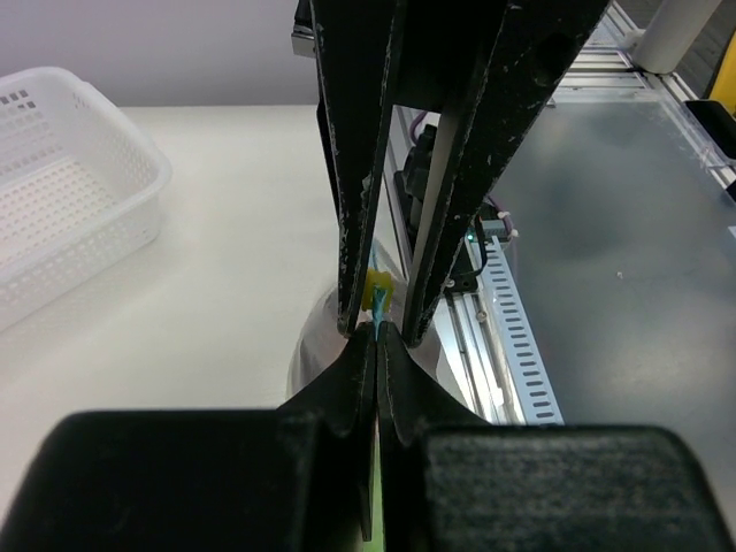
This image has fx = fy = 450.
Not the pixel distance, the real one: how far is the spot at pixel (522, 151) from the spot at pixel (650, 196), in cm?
19.3 cm
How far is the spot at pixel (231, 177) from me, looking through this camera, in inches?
23.4 in
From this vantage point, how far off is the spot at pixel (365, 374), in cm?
9.8 cm
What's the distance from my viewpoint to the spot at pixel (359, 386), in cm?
9.1 cm
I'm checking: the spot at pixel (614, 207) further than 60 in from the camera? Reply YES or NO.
NO
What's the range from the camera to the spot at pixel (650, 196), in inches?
25.4 in
